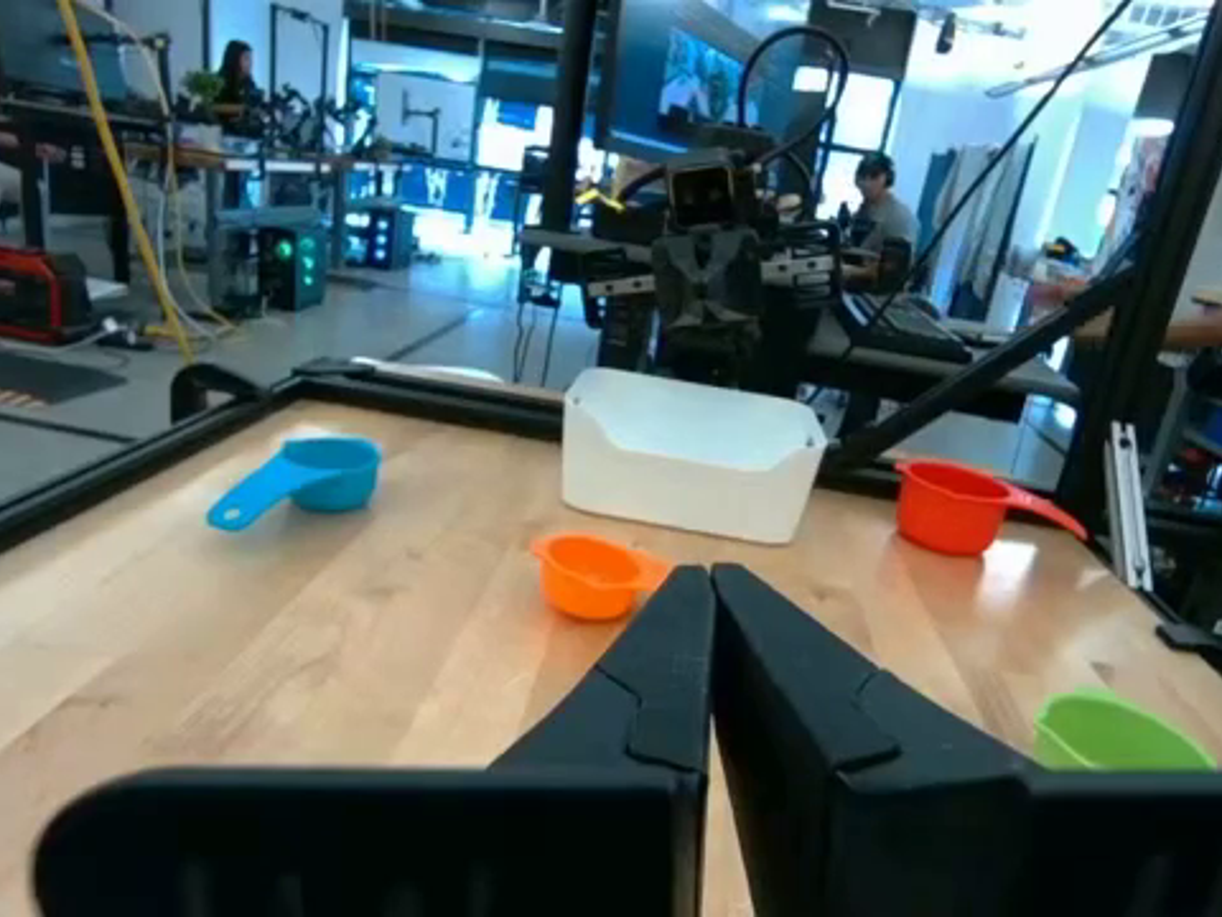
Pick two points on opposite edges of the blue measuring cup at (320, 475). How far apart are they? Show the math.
True span: about 9.6 cm
Edges: (228, 492), (378, 465)
Span in the image = sqrt((378 - 228)^2 + (492 - 465)^2) = 152 px
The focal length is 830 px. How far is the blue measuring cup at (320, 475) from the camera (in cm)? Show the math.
Distance = focal length * true span / span in the image = 830 * 9.6 / 152 = 52.4 cm
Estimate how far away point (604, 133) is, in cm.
106.9
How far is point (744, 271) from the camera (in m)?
0.557
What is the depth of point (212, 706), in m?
0.356
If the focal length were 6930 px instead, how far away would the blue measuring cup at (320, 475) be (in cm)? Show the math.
Distance = focal length * true span / span in the image = 6930 * 9.6 / 152 = 437.7 cm
